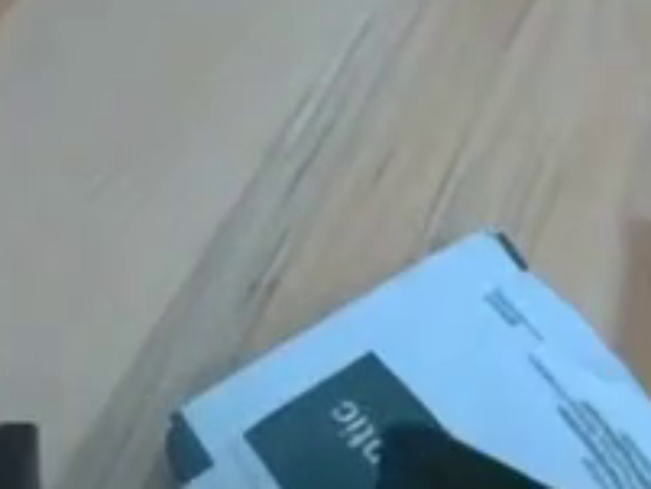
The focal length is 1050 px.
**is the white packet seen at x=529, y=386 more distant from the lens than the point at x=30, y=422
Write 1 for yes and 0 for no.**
1

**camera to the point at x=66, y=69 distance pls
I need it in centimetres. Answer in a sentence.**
The camera sees the point at x=66, y=69 at a depth of 14.6 cm.

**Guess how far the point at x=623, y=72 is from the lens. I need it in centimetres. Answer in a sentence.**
In this image, the depth of the point at x=623, y=72 is roughly 17.0 cm.

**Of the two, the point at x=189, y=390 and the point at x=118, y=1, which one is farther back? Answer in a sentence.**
Of the point at x=189, y=390 and the point at x=118, y=1, the more distant from the viewpoint is the point at x=118, y=1.

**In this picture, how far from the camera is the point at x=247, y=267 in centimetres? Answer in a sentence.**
From where the picture was taken, the point at x=247, y=267 is about 13.6 cm away.

